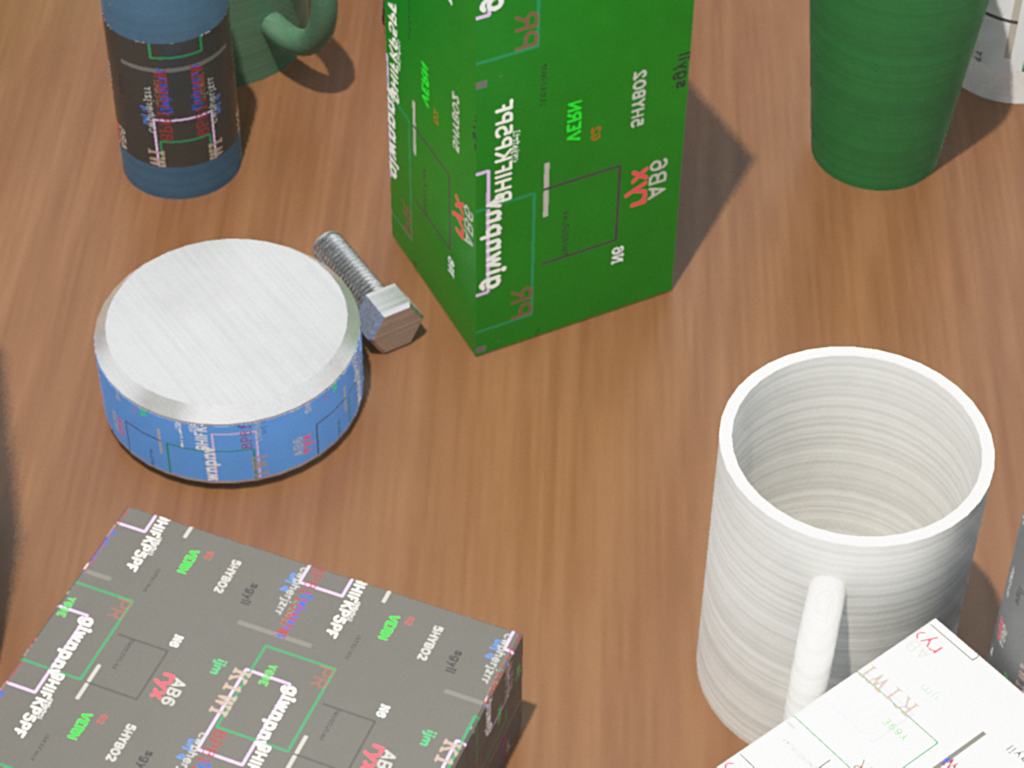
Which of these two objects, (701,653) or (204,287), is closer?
(701,653)

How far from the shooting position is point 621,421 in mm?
790

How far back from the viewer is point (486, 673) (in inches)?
26.06

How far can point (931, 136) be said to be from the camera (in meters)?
0.858

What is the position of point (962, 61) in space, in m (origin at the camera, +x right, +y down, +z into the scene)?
(0.156, -0.112, 0.836)

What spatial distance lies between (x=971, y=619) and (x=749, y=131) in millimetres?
238

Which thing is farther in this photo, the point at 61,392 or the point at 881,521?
the point at 61,392

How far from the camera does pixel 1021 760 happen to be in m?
0.600

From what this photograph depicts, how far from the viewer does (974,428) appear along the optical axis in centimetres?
65.7

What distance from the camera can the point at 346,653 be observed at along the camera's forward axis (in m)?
0.666

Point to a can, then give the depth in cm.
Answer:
[230, 360], 75.8 cm

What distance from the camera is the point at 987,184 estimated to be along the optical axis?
0.876m

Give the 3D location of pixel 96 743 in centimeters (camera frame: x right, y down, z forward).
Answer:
(-11.1, 9.6, 64.4)

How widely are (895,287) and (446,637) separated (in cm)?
24.7

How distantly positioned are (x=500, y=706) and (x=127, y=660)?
104 mm

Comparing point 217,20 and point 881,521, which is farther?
point 217,20

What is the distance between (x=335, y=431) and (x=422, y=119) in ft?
0.345

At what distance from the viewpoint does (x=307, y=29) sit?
0.875 metres
